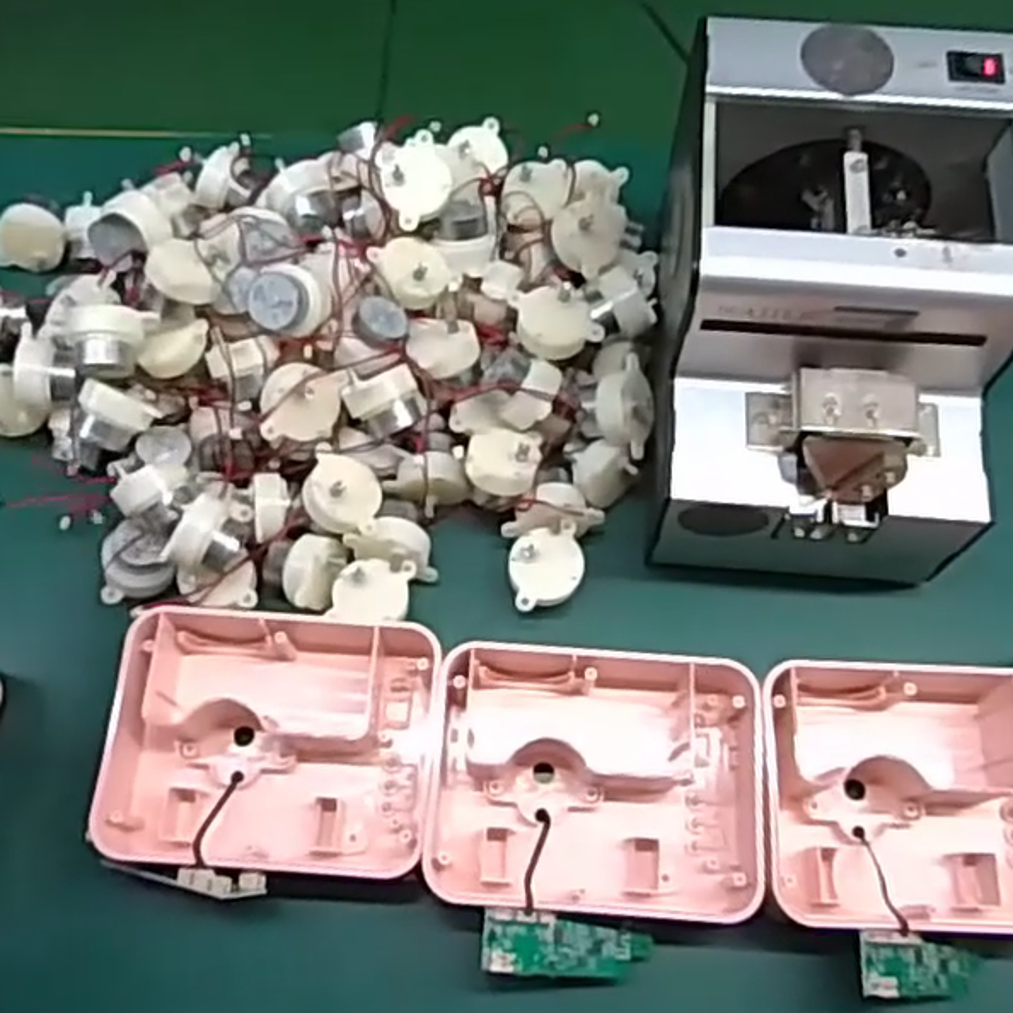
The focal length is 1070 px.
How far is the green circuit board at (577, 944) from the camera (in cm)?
40.4
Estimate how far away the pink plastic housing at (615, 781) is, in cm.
42.8
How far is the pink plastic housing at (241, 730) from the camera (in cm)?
43.4
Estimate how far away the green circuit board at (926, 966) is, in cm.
39.8
